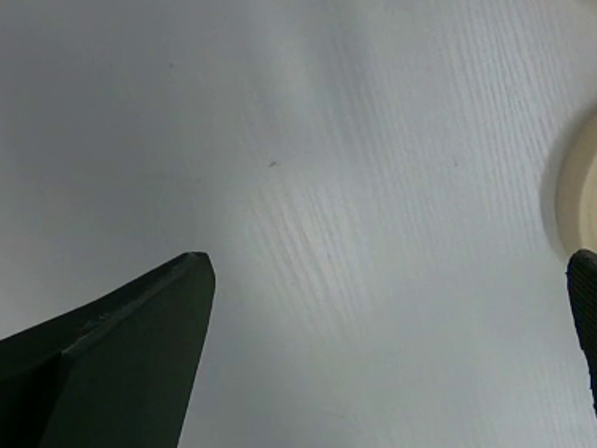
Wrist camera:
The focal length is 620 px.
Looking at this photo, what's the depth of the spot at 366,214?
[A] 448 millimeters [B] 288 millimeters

B

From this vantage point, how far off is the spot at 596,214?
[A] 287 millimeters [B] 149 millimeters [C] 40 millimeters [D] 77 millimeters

A

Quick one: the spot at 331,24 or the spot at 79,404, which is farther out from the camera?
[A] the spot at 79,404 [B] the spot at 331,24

B

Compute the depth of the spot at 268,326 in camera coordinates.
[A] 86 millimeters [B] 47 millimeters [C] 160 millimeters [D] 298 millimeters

D

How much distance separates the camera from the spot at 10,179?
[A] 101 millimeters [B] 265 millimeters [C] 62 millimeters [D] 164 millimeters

B

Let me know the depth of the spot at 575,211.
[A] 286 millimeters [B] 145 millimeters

A

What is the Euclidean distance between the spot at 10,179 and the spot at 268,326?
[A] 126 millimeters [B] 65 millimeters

A

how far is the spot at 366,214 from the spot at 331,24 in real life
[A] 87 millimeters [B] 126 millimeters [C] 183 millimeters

A

